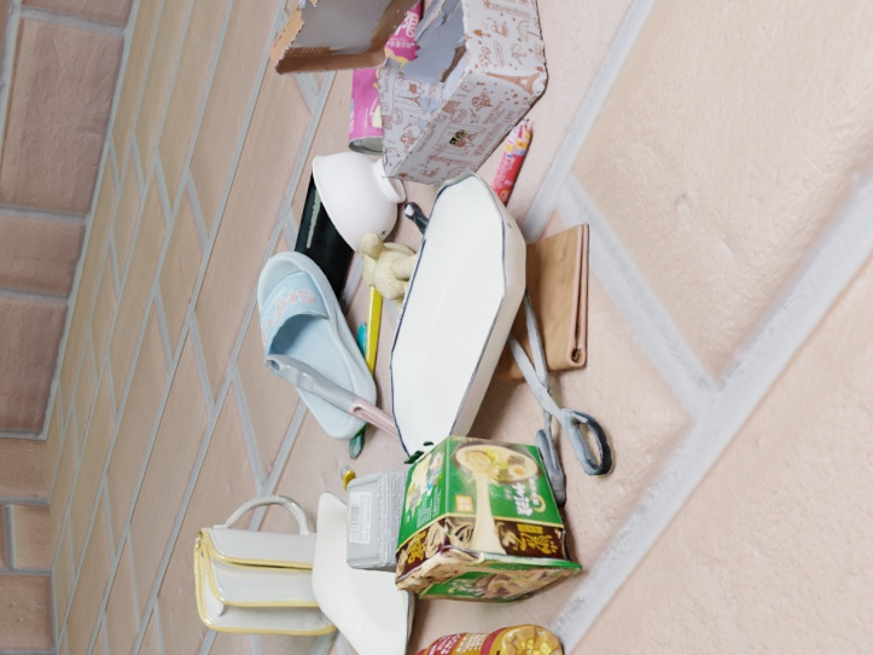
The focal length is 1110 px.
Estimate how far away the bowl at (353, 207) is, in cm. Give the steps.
Edges: (346, 150), (383, 239)
Real span across the line of sight: about 10.1 cm
Span in pixels = sqrt((383 - 346)^2 + (239 - 150)^2) = 96 px
Depth = focal length * real span / span in pixels = 1110 * 10.1 / 96 = 116.8 cm
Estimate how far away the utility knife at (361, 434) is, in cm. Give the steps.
Edges: (365, 323), (358, 458)
Real span across the line of sight: about 15.0 cm
Span in pixels = sqrt((365 - 358)^2 + (458 - 323)^2) = 135 px
Depth = focal length * real span / span in pixels = 1110 * 15.0 / 135 = 123.3 cm
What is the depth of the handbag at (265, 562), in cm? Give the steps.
Edges: (200, 530), (334, 631)
Real span across the line of sight: about 18.6 cm
Span in pixels = sqrt((334 - 200)^2 + (631 - 530)^2) = 168 px
Depth = focal length * real span / span in pixels = 1110 * 18.6 / 168 = 122.9 cm
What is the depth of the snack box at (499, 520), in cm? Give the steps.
Edges: (395, 566), (581, 567)
Real span across the line of sight: about 14.3 cm
Span in pixels = sqrt((581 - 395)^2 + (567 - 566)^2) = 186 px
Depth = focal length * real span / span in pixels = 1110 * 14.3 / 186 = 85.3 cm
